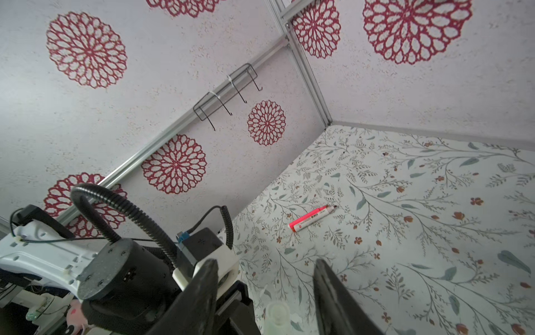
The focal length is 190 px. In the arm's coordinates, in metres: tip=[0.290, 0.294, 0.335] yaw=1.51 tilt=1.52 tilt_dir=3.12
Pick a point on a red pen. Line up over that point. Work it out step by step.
Red pen: pixel (311, 218)
Where the gripper would land: below the picture
Error right in the picture ≈ -0.044 m
Error up in the picture ≈ 0.305 m
Picture right, in the arm's axes = (cos(yaw), sin(yaw)) = (cos(1.51), sin(1.51)) = (0.061, 0.998)
Picture up, in the arm's axes = (-sin(yaw), cos(yaw)) = (-0.998, 0.061)
Move = error right · picture right + error up · picture up = -0.044 · (0.061, 0.998) + 0.305 · (-0.998, 0.061) = (-0.307, -0.025) m
Goal = tip + move = (0.290, 0.294) + (-0.307, -0.025) = (-0.017, 0.269) m
Distance to move = √((-0.307)² + (-0.025)²) = 0.308 m
Lined up already (within 0.02 m)? 0.308 ≥ 0.02, so no
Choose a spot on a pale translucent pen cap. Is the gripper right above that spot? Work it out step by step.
Pale translucent pen cap: pixel (276, 316)
Where the gripper would land: below the picture
Error right in the picture ≈ -0.171 m
Error up in the picture ≈ 0.128 m
Picture right, in the arm's axes = (cos(yaw), sin(yaw)) = (cos(1.51), sin(1.51)) = (0.061, 0.998)
Picture up, in the arm's axes = (-sin(yaw), cos(yaw)) = (-0.998, 0.061)
Move = error right · picture right + error up · picture up = -0.171 · (0.061, 0.998) + 0.128 · (-0.998, 0.061) = (-0.138, -0.163) m
Goal = tip + move = (0.290, 0.294) + (-0.138, -0.163) = (0.152, 0.131) m
Distance to move = √((-0.138)² + (-0.163)²) = 0.214 m
Lined up (within 0.02 m)? 0.214 ≥ 0.02, so no
